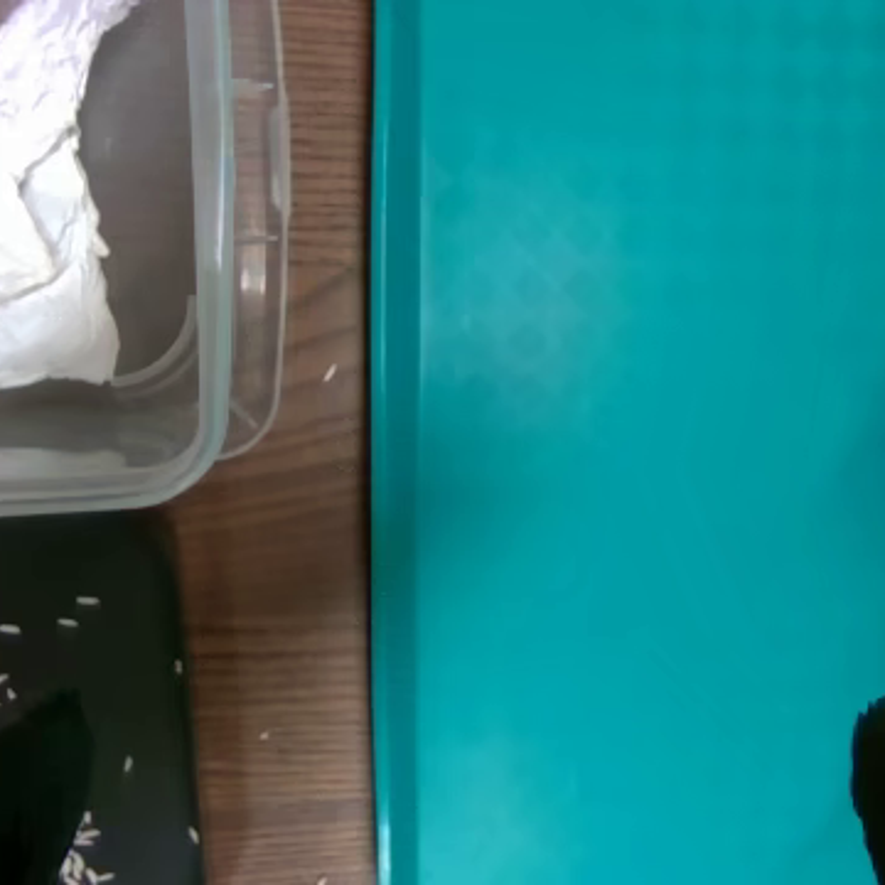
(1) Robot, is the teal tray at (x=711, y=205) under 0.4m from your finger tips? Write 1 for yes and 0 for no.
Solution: 1
